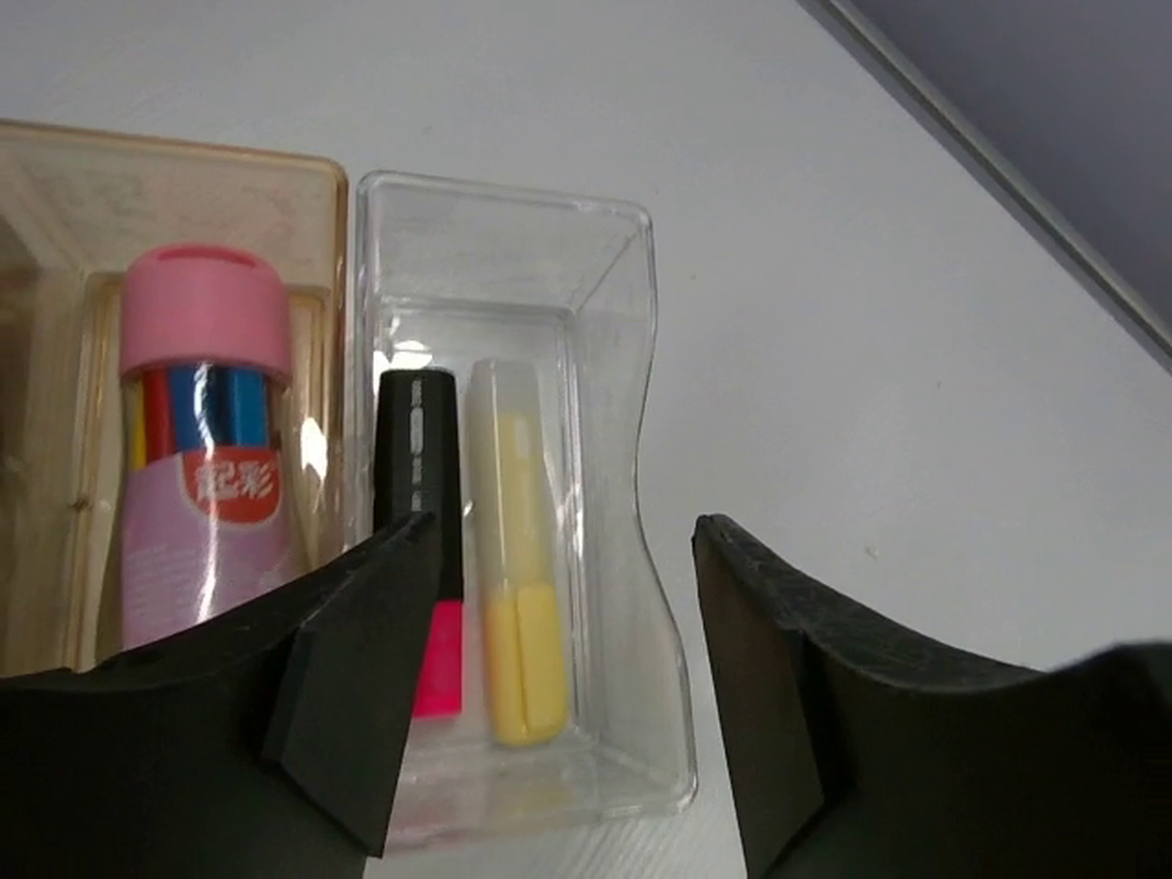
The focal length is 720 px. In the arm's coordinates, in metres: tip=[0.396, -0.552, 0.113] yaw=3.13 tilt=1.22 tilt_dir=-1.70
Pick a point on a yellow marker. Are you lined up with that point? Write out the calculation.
Yellow marker: pixel (508, 550)
Going straight down, the gripper lands at: (500, 573)
Error right in the picture ≈ 0.003 m
Error up in the picture ≈ 0.007 m
Picture right, in the arm's axes = (cos(yaw), sin(yaw)) = (cos(3.13), sin(3.13)) = (-1.000, 0.012)
Picture up, in the arm's axes = (-sin(yaw), cos(yaw)) = (-0.012, -1.000)
Move = error right * picture right + error up * picture up = 0.003 * (-1.000, 0.012) + 0.007 * (-0.012, -1.000) = (-0.003, -0.007) m
Goal = tip + move = (0.396, -0.552) + (-0.003, -0.007) = (0.393, -0.559) m
Length of the move = sqrt((-0.003)^2 + (-0.007)^2) = 0.008 m
Lined up (within 0.02 m)? 0.008 < 0.02, so yes
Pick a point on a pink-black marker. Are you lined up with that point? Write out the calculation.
Pink-black marker: pixel (418, 456)
Going straight down, the gripper lands at: (500, 573)
Error right in the picture ≈ -0.025 m
Error up in the picture ≈ 0.034 m
Picture right, in the arm's axes = (cos(yaw), sin(yaw)) = (cos(3.13), sin(3.13)) = (-1.000, 0.012)
Picture up, in the arm's axes = (-sin(yaw), cos(yaw)) = (-0.012, -1.000)
Move = error right * picture right + error up * picture up = -0.025 * (-1.000, 0.012) + 0.034 * (-0.012, -1.000) = (0.025, -0.034) m
Goal = tip + move = (0.396, -0.552) + (0.025, -0.034) = (0.421, -0.586) m
Length of the move = sqrt(0.025^2 + (-0.034)^2) = 0.042 m
Lined up (within 0.02 m)? 0.042 >= 0.02, so no
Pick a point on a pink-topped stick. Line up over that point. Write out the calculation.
Pink-topped stick: pixel (202, 442)
Going straight down, the gripper lands at: (500, 573)
Error right in the picture ≈ -0.078 m
Error up in the picture ≈ 0.025 m
Picture right, in the arm's axes = (cos(yaw), sin(yaw)) = (cos(3.13), sin(3.13)) = (-1.000, 0.012)
Picture up, in the arm's axes = (-sin(yaw), cos(yaw)) = (-0.012, -1.000)
Move = error right * picture right + error up * picture up = -0.078 * (-1.000, 0.012) + 0.025 * (-0.012, -1.000) = (0.078, -0.026) m
Goal = tip + move = (0.396, -0.552) + (0.078, -0.026) = (0.474, -0.578) m
Length of the move = sqrt(0.078^2 + (-0.026)^2) = 0.082 m
Lined up before moving (within 0.02 m)? 0.082 >= 0.02, so no
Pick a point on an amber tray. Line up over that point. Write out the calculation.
Amber tray: pixel (220, 173)
Going straight down, the gripper lands at: (500, 573)
Error right in the picture ≈ -0.080 m
Error up in the picture ≈ 0.087 m
Picture right, in the arm's axes = (cos(yaw), sin(yaw)) = (cos(3.13), sin(3.13)) = (-1.000, 0.012)
Picture up, in the arm's axes = (-sin(yaw), cos(yaw)) = (-0.012, -1.000)
Move = error right * picture right + error up * picture up = -0.080 * (-1.000, 0.012) + 0.087 * (-0.012, -1.000) = (0.079, -0.088) m
Goal = tip + move = (0.396, -0.552) + (0.079, -0.088) = (0.475, -0.640) m
Length of the move = sqrt(0.079^2 + (-0.088)^2) = 0.118 m
Lined up before moving (within 0.02 m)? 0.118 >= 0.02, so no
